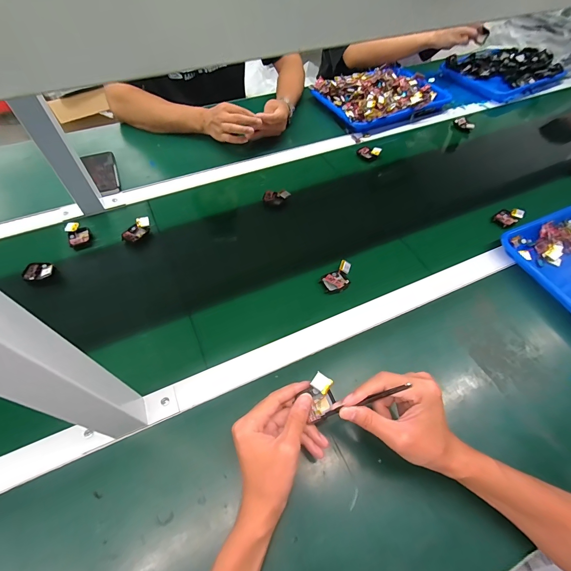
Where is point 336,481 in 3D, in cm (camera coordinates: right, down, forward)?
(6.0, 23.1, 36.4)

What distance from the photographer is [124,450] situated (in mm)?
373

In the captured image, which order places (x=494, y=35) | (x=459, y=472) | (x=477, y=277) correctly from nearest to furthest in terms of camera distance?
(x=459, y=472)
(x=477, y=277)
(x=494, y=35)

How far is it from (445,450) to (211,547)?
266mm

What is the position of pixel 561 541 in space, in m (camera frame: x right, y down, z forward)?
(0.271, 0.252, 0.304)

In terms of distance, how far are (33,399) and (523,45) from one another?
1.525 meters

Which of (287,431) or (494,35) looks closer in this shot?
(287,431)

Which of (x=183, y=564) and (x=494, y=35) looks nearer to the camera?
(x=183, y=564)

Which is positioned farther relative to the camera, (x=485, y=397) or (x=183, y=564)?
(x=485, y=397)

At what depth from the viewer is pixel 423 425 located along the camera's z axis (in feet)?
1.012

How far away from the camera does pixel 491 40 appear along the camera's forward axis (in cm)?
103.2

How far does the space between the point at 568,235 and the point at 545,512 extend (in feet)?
1.584

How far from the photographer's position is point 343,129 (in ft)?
2.583

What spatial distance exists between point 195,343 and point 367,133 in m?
0.655

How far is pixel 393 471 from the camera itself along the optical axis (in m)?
0.371

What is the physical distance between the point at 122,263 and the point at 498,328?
2.064ft

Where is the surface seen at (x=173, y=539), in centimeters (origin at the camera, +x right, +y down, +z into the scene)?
(-12.0, 27.3, 33.2)

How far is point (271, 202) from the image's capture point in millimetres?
634

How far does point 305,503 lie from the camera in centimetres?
35.3

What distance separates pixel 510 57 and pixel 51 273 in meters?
1.394

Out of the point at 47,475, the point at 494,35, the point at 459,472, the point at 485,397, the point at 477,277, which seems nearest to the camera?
the point at 459,472

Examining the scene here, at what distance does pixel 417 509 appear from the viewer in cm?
35.2

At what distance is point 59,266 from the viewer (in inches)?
21.00
